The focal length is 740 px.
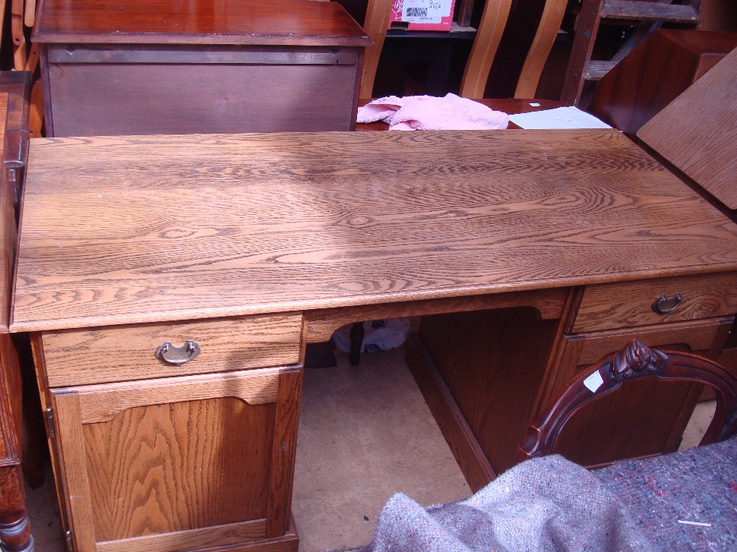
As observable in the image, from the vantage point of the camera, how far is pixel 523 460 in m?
1.09

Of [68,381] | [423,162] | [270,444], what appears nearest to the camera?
[68,381]

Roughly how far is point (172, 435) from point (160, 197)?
1.62ft

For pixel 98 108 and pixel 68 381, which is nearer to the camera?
pixel 68 381

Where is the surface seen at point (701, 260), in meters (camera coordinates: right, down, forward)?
(0.72, -0.03, 1.58)

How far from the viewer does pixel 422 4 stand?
114 inches

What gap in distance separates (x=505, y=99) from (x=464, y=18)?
2.24 ft

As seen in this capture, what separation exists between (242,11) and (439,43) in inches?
43.5

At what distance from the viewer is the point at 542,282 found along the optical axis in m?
1.45

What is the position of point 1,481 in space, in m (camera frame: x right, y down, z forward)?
(-0.66, 0.37, 1.33)

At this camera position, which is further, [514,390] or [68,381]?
[514,390]

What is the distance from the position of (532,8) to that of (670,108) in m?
1.14

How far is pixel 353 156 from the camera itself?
1856 millimetres

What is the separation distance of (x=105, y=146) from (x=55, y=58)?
327mm

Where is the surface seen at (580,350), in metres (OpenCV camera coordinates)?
(0.48, 0.17, 1.66)

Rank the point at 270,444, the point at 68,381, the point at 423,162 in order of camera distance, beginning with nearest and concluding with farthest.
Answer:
the point at 68,381
the point at 270,444
the point at 423,162

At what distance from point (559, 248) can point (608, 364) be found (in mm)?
487

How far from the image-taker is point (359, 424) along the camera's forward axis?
2.25 meters

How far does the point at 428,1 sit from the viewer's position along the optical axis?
9.45ft

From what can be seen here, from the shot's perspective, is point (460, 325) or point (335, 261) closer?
point (335, 261)

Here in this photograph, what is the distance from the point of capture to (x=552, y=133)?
6.93ft

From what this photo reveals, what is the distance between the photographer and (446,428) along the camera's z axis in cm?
224

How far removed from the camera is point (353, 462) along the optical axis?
83.0 inches
